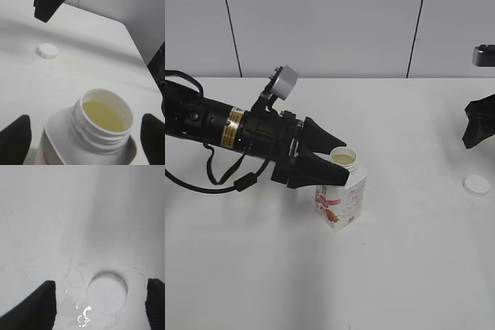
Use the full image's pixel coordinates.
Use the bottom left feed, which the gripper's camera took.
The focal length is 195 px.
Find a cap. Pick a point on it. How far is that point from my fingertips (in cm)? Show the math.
Where the fingertips would meet: pixel (101, 293), depth ~ 12.1 cm
Cap: pixel (106, 294), depth ~ 17.9 cm
Ahead = object depth - fingertip depth = 17.9 - 12.1 = 5.8 cm
Right of the fingertips ~ 0.4 cm
Down from the fingertips ~ 1.3 cm
Straight-line distance = sqrt(ahead**2 + right**2 + down**2) = sqrt(5.8**2 + 0.4**2 + 1.3**2) = 6.0 cm
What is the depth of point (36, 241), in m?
0.194
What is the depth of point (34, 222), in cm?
19.1
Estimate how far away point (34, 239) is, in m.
0.194
